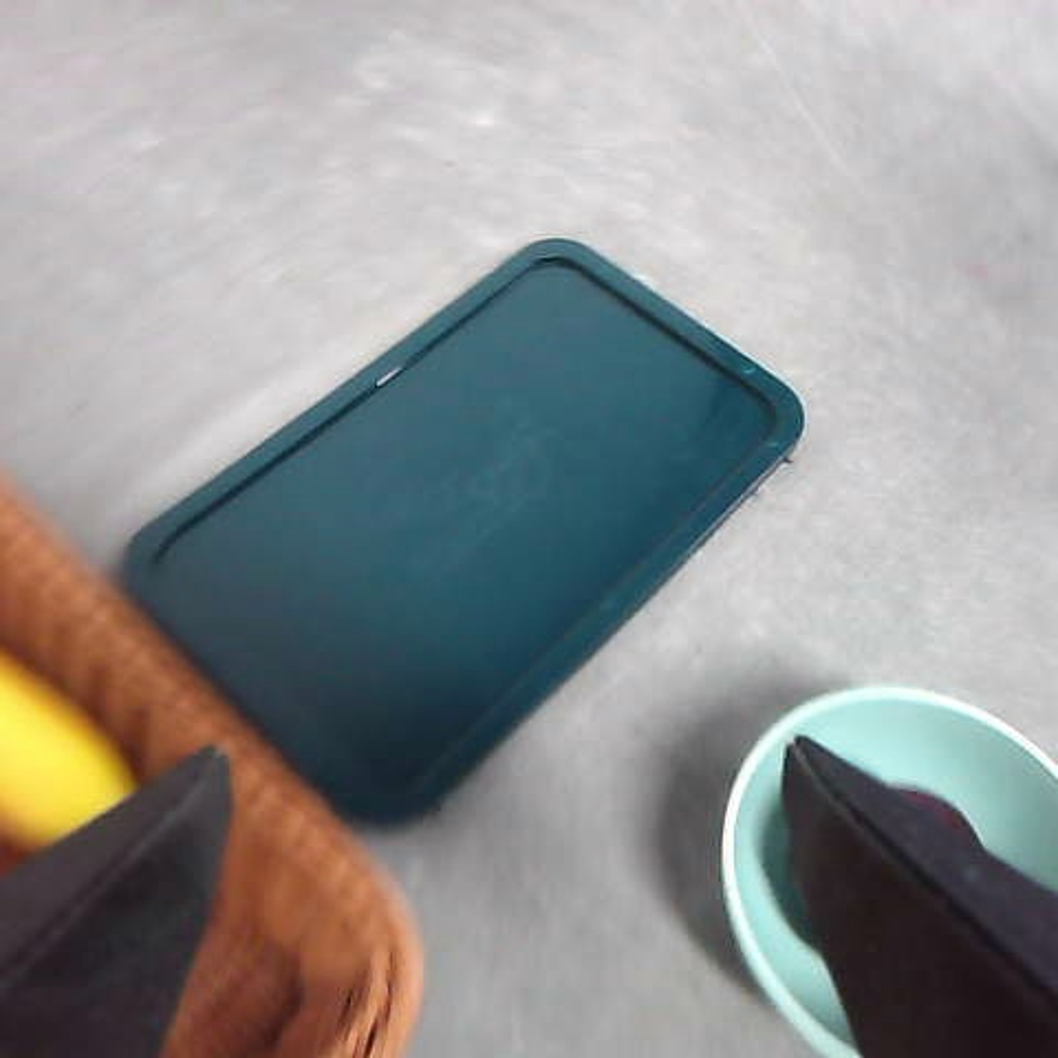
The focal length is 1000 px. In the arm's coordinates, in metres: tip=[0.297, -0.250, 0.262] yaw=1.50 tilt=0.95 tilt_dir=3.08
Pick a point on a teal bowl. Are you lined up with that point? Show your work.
Teal bowl: at (922, 739)
Spot straight below the gripper: (532, 1042)
Error right in the picture ≈ 0.137 m
Error up in the picture ≈ 0.089 m
Picture right, in the arm's axes = (cos(yaw), sin(yaw)) = (cos(1.50), sin(1.50)) = (0.071, 0.997)
Picture up, in the arm's axes = (-sin(yaw), cos(yaw)) = (-0.997, 0.071)
Move = error right × picture right + error up × picture up = 0.137 × (0.071, 0.997) + 0.089 × (-0.997, 0.071) = (-0.079, 0.143) m
Goal = tip + move = (0.297, -0.250) + (-0.079, 0.143) = (0.218, -0.107) m
Length of the move = √((-0.079)² + 0.143²) = 0.163 m
Lined up (within 0.02 m)? 0.163 ≥ 0.02, so no
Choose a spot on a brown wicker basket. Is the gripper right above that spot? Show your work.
Brown wicker basket: at (305, 970)
Spot straight below the gripper: (532, 1042)
Error right in the picture ≈ -0.070 m
Error up in the picture ≈ 0.018 m
Picture right, in the arm's axes = (cos(yaw), sin(yaw)) = (cos(1.50), sin(1.50)) = (0.071, 0.997)
Picture up, in the arm's axes = (-sin(yaw), cos(yaw)) = (-0.997, 0.071)
Move = error right × picture right + error up × picture up = -0.070 × (0.071, 0.997) + 0.018 × (-0.997, 0.071) = (-0.023, -0.069) m
Goal = tip + move = (0.297, -0.250) + (-0.023, -0.069) = (0.274, -0.319) m
Length of the move = √((-0.023)² + (-0.069)²) = 0.073 m
Lined up (within 0.02 m)? 0.073 ≥ 0.02, so no
